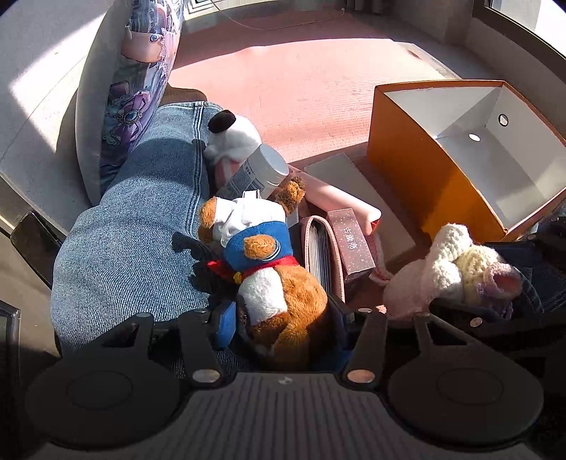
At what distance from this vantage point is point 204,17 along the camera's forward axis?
1066mm

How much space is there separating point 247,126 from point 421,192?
222 millimetres

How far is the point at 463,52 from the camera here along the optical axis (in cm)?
59.4

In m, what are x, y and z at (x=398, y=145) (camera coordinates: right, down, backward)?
(0.128, -0.104, -0.270)

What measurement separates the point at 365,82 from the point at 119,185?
0.495 m

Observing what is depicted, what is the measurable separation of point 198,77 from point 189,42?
1.241 feet

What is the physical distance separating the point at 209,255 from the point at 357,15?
1134mm

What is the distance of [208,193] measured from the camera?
0.290 meters

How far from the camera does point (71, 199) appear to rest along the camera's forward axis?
0.275m

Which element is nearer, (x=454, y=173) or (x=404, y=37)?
(x=454, y=173)

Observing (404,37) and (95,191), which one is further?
(404,37)

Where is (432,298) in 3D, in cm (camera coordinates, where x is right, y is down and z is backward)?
(9.8, 4.1, -15.4)

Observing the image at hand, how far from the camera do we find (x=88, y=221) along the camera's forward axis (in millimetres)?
166

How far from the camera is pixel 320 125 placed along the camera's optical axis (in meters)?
0.405

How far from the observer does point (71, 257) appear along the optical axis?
13.9 cm

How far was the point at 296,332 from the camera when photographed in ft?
0.392

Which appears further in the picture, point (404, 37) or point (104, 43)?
point (404, 37)
